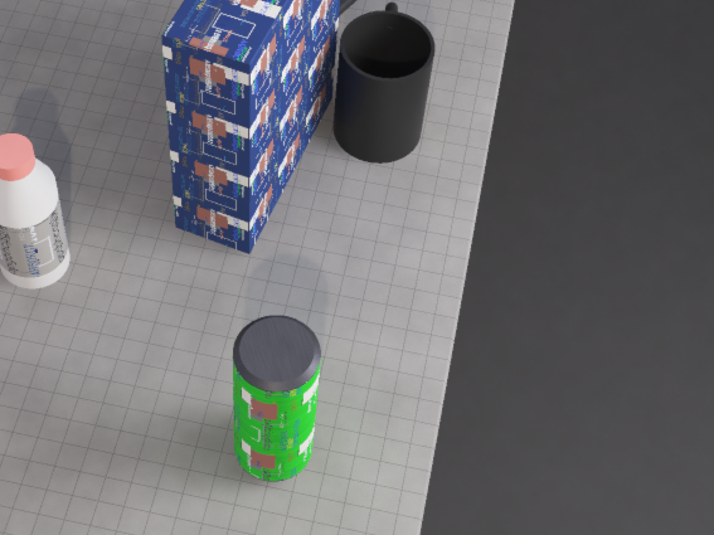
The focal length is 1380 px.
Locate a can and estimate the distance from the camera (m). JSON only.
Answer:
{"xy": [275, 397], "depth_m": 0.815}

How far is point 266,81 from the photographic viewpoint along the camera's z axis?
89.3cm

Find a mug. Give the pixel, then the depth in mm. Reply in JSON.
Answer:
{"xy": [378, 103], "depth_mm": 1015}

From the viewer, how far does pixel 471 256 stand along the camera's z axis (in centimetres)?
180.9

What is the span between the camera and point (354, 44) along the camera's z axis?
104.5 cm

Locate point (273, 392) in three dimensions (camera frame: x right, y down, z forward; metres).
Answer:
(-0.049, 0.074, 0.810)

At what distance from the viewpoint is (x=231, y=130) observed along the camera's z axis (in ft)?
2.967

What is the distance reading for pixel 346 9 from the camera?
115.9cm

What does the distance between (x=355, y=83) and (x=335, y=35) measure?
54 millimetres

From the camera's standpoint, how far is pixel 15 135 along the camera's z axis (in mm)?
904

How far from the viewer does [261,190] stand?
98.4cm

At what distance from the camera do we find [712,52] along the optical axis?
2038 millimetres

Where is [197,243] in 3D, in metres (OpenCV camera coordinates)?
(-0.119, -0.018, 1.020)
